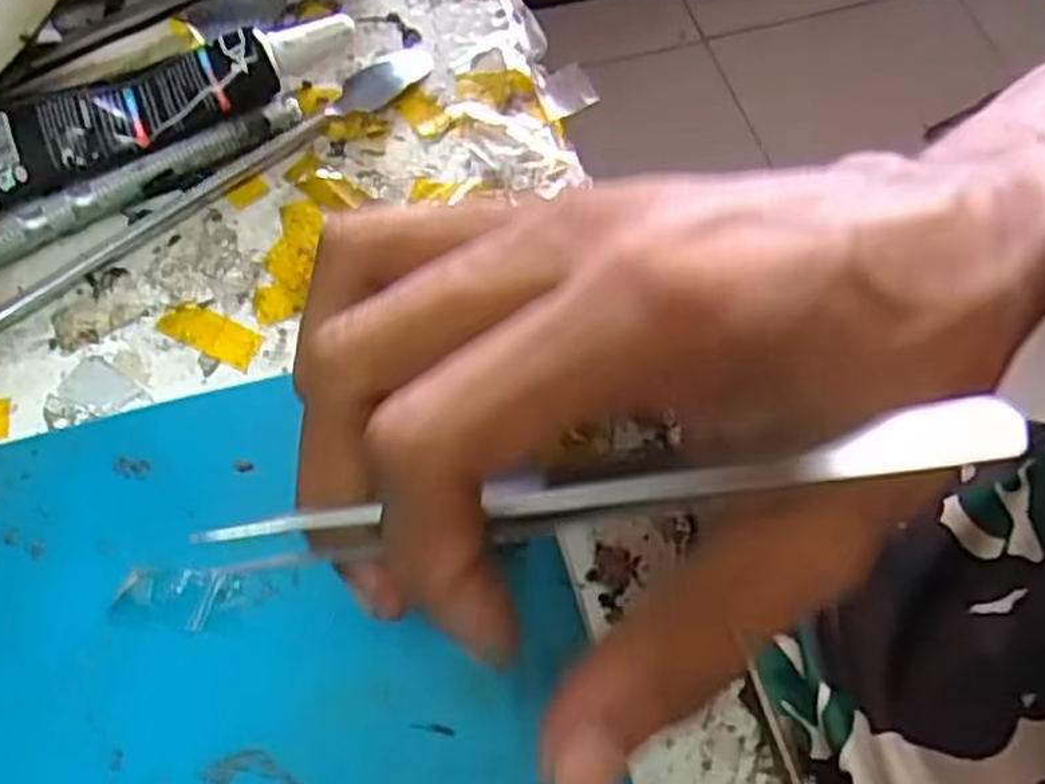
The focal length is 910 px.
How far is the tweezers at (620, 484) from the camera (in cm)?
14.2
